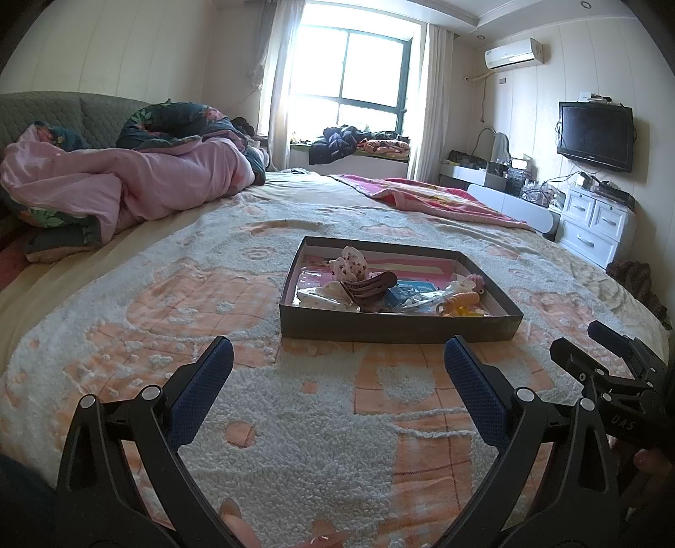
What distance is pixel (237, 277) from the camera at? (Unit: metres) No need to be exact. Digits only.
0.37
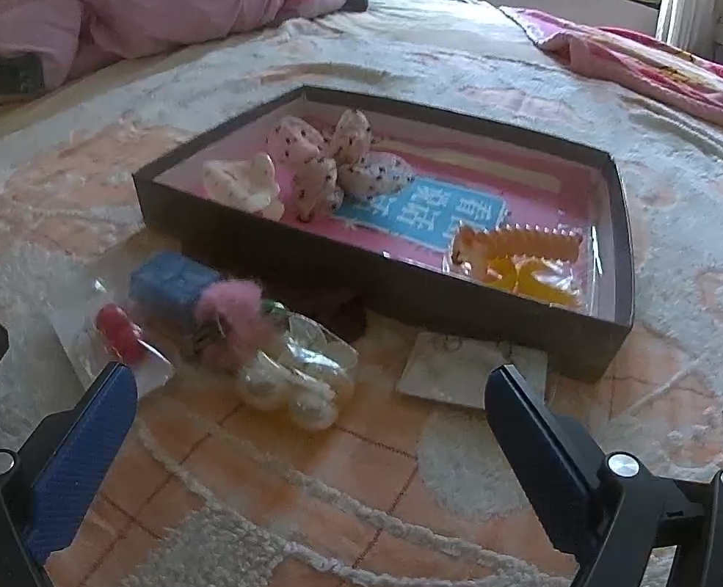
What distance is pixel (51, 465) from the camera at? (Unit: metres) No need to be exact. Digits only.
0.06
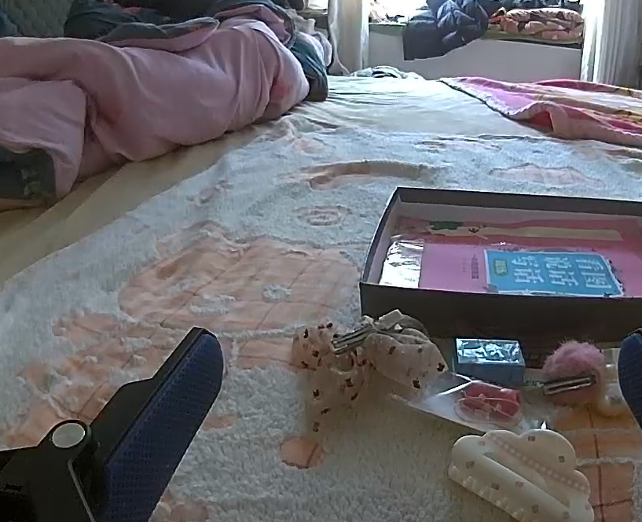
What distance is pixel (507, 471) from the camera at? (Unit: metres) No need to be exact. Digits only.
0.19
